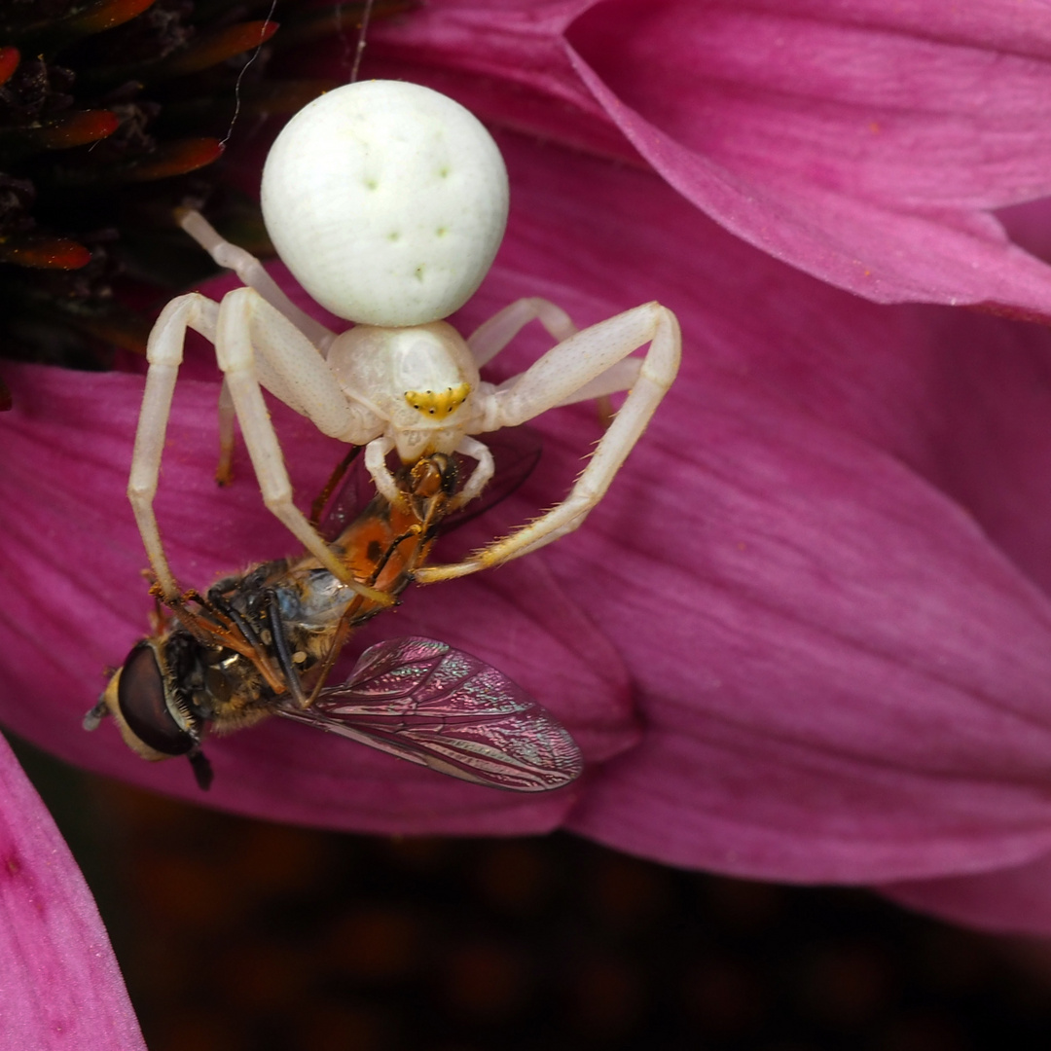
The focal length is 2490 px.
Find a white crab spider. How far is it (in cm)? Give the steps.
Location: (397, 283)
Edge pixels: (183, 224), (667, 388)
Size in the image = √((667 − 183)² + (388 − 224)²) = 511 px
Physical size ≈ 1.4 cm
Depth = focal length × physical size ÷ size in the image = 2490 × 1.4 ÷ 511 = 6.8 cm
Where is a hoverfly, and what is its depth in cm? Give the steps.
Location: (303, 643)
Edge pixels: (134, 647), (572, 740)
Size in the image = √((572 − 134)² + (740 − 647)²) = 448 px
Physical size ≈ 1.2 cm
Depth = focal length × physical size ÷ size in the image = 2490 × 1.2 ÷ 448 = 6.7 cm
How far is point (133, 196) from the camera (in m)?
0.076
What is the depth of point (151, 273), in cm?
7.7
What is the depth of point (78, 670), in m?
0.073
